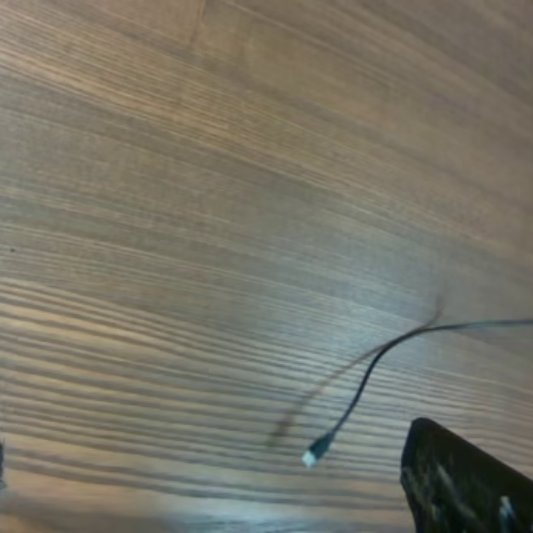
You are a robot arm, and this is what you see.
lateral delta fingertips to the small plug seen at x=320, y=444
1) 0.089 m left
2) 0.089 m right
2
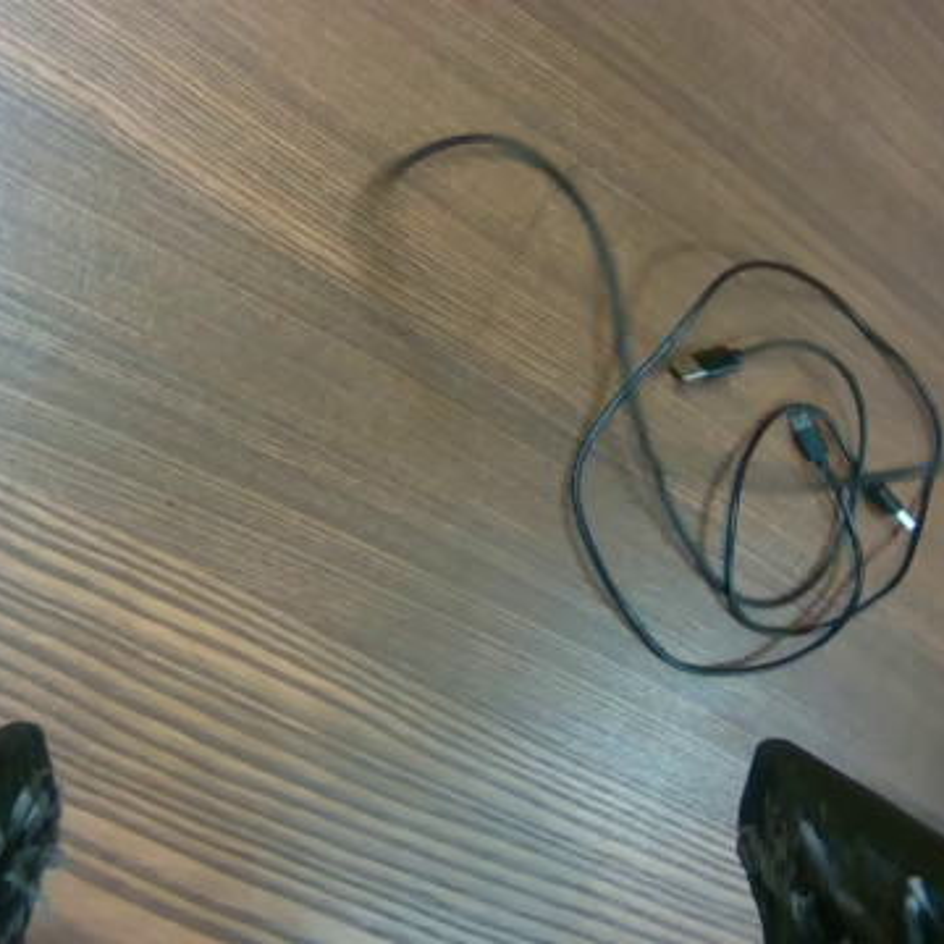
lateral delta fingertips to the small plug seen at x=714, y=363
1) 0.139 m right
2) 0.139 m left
1
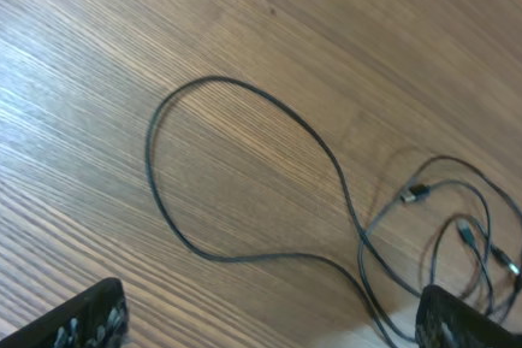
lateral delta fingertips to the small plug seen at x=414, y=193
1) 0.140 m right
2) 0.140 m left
1
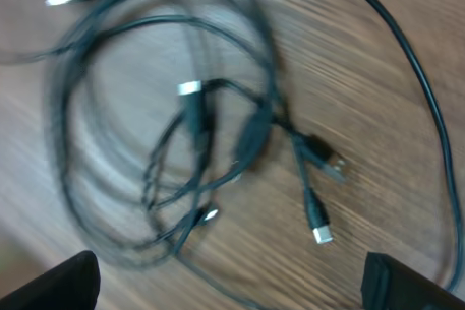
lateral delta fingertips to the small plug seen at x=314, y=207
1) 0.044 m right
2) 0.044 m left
1
